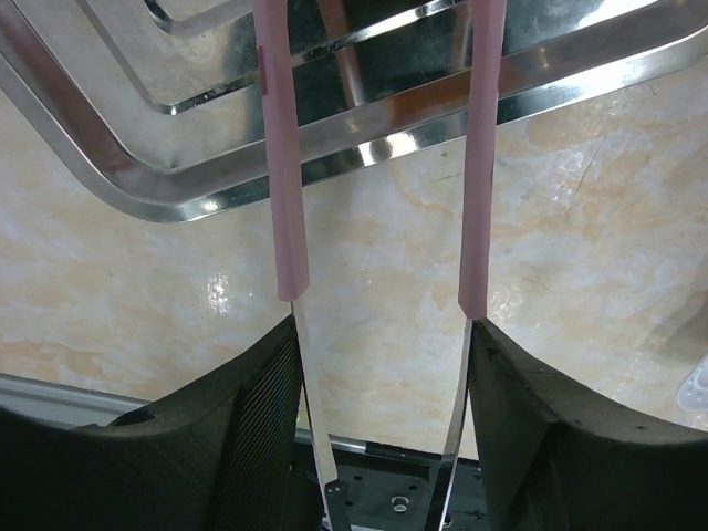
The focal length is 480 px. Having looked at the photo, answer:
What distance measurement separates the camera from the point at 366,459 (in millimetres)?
337

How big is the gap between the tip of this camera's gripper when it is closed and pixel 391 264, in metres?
0.080

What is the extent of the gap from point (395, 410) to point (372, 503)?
0.110 m

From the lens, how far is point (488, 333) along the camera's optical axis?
124 mm

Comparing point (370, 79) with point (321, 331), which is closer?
point (370, 79)

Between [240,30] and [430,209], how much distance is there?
99 mm

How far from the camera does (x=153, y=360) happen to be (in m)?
0.295

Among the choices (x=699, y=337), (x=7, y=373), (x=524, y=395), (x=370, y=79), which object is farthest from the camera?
(x=7, y=373)

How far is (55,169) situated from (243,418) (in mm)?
186

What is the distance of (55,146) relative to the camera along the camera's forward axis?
195mm

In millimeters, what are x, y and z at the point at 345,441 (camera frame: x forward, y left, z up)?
(330, 5, -122)

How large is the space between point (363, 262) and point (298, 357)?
10.3 cm

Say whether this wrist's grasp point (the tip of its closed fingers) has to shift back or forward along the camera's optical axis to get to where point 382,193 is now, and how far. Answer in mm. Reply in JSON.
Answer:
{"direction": "forward", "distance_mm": 53}

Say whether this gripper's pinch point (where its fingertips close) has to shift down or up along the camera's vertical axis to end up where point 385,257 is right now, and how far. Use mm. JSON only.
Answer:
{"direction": "up", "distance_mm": 23}

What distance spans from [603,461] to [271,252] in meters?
0.190

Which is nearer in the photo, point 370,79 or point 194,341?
point 370,79

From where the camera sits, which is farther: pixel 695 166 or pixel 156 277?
pixel 156 277

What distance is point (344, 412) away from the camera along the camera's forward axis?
308 millimetres

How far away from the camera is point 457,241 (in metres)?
0.213

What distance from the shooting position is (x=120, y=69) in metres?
0.182

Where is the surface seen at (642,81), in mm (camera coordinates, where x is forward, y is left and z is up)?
(149, -95, 60)

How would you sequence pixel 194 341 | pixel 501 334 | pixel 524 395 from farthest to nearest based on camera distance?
pixel 194 341
pixel 501 334
pixel 524 395

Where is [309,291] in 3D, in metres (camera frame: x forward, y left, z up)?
(0.244, 0.022, -0.013)

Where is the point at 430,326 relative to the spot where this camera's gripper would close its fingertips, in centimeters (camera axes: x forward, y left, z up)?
(10.1, -3.0, -1.3)

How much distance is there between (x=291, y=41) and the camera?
6.60 inches

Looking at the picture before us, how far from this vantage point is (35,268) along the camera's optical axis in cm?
25.6

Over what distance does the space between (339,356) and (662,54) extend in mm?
205
